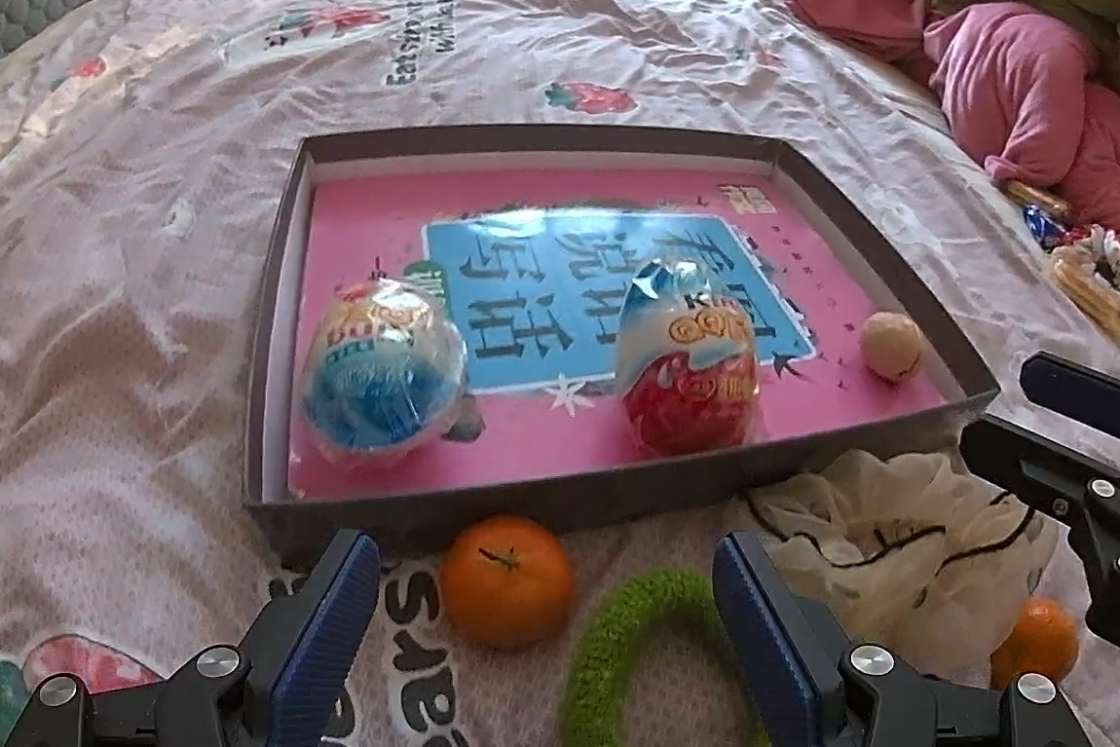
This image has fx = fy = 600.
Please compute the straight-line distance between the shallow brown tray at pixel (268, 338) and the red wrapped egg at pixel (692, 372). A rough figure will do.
15 cm
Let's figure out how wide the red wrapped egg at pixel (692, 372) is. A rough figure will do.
5 cm
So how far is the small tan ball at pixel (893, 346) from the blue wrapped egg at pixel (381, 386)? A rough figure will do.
21 cm
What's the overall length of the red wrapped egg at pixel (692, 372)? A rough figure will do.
6 cm
